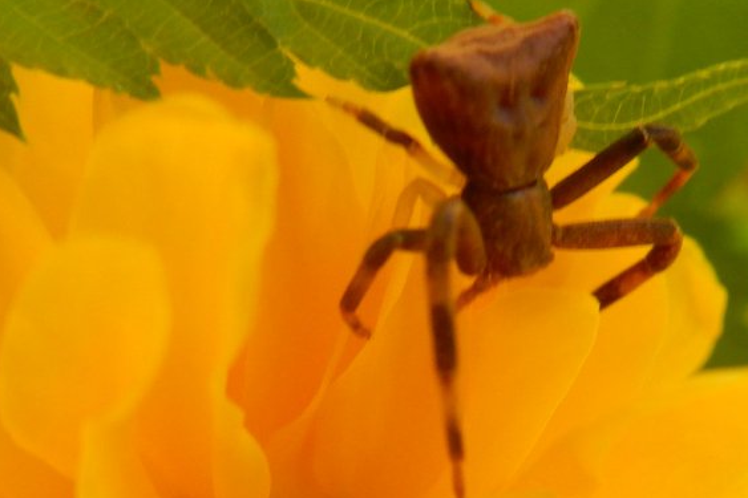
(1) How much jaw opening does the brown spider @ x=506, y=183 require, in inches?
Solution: 0.4 in
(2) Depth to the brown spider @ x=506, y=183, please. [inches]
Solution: 3.3 in
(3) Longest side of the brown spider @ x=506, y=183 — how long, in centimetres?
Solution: 1.6 cm
